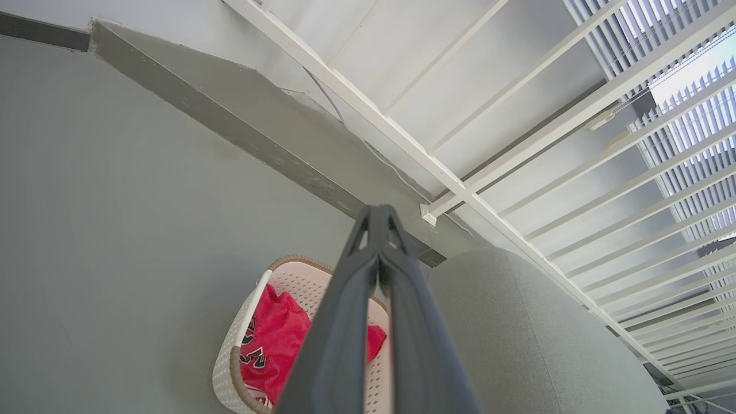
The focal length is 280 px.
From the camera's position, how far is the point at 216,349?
443mm

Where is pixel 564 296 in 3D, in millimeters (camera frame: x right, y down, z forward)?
(491, 245, 682)

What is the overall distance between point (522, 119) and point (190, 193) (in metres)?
1.087

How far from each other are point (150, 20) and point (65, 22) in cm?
15.2

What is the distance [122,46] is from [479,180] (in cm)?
100.4

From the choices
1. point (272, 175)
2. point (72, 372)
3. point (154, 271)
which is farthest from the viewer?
point (272, 175)

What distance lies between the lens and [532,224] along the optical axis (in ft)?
3.795

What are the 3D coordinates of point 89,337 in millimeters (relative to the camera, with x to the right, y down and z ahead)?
(-367, 184, 349)

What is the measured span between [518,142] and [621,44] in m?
0.436

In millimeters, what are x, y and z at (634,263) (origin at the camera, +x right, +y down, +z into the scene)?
(1191, 288, 1200)

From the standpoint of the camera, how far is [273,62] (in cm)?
85.0

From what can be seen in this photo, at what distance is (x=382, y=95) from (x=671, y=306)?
1748 mm

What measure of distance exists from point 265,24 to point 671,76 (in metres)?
1.117

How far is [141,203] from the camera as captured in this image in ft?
1.593

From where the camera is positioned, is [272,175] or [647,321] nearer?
[272,175]

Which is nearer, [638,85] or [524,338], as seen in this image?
[524,338]

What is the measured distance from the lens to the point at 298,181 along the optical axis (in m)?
0.782

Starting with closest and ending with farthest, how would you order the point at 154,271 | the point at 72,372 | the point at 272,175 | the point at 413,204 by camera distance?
1. the point at 72,372
2. the point at 154,271
3. the point at 272,175
4. the point at 413,204

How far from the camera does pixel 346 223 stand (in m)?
0.836

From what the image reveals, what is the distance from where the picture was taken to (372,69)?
961mm

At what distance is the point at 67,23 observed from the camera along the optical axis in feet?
1.674

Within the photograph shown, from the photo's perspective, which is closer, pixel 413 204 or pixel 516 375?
pixel 516 375

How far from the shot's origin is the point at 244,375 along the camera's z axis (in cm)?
40.8
